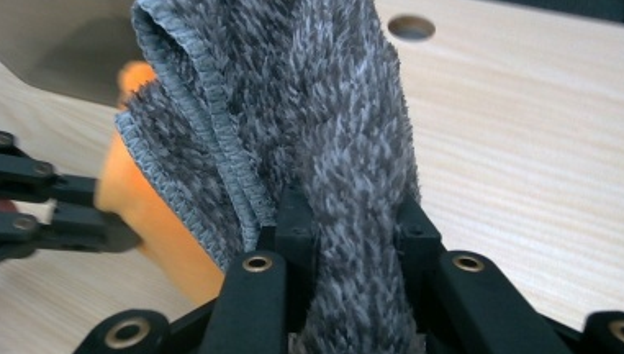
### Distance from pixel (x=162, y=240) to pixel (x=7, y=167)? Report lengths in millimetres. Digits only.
78

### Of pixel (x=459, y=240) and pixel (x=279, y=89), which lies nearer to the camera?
pixel (x=279, y=89)

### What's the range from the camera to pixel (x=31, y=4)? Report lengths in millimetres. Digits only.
251

